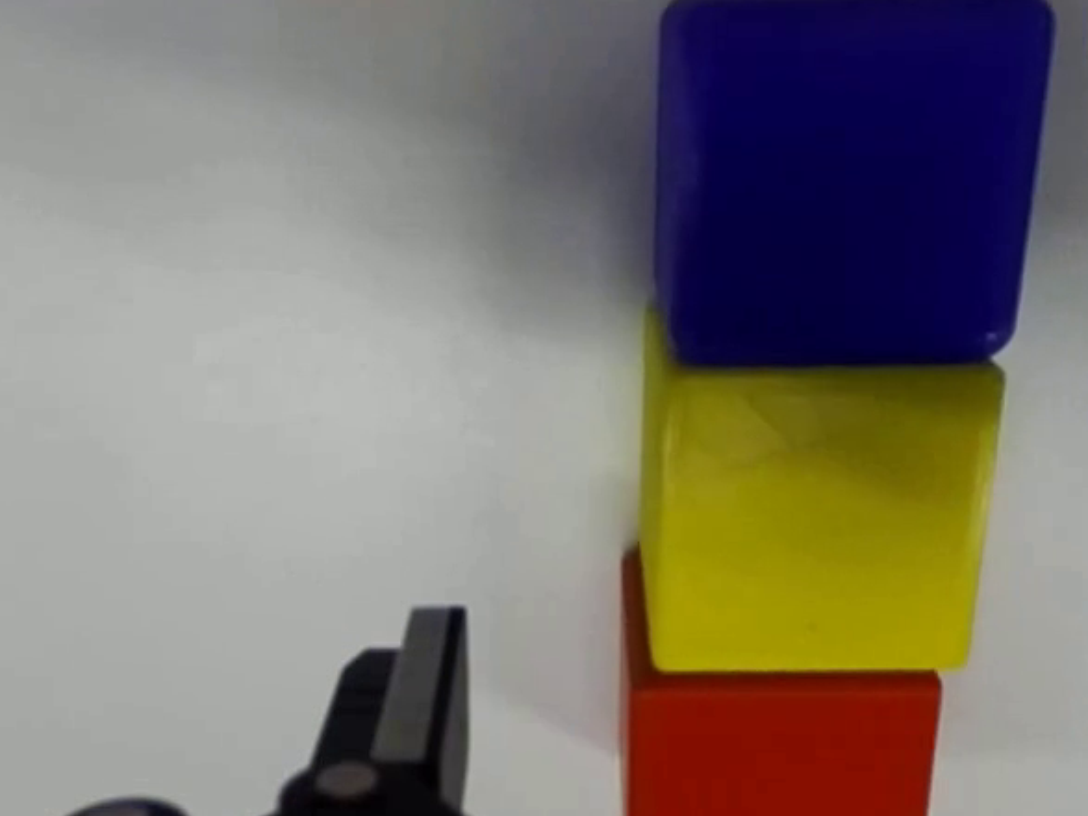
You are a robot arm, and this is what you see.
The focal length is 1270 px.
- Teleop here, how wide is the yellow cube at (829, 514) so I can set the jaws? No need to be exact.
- about 5 centimetres
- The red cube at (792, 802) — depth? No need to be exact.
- about 21 centimetres
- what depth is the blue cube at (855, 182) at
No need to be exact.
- about 17 centimetres
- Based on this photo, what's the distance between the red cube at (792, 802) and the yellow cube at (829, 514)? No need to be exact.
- about 5 centimetres
